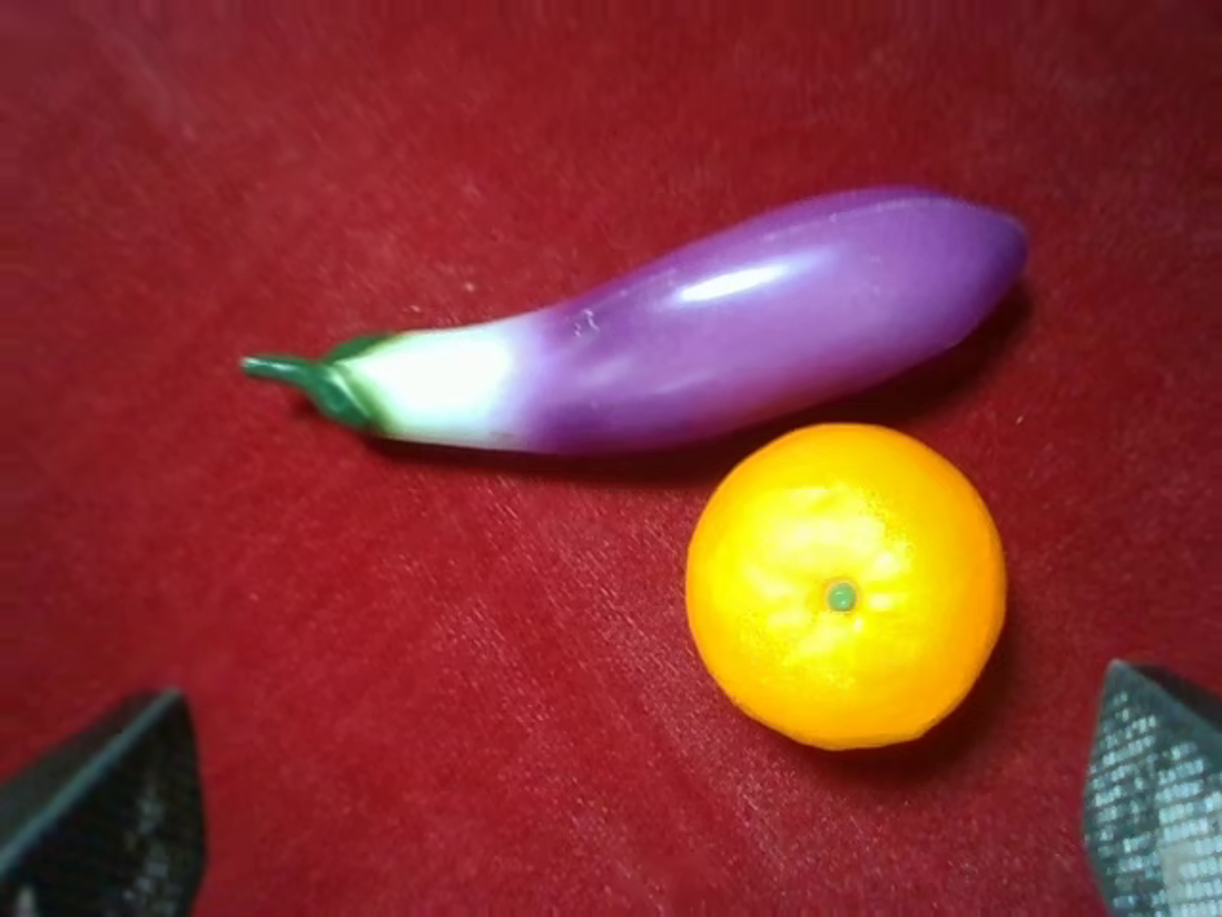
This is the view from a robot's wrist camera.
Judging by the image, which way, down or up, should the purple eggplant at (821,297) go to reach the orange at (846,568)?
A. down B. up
A
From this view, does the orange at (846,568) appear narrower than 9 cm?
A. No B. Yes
B
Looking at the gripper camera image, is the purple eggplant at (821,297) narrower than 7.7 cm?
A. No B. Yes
B
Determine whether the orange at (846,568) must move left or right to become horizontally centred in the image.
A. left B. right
A
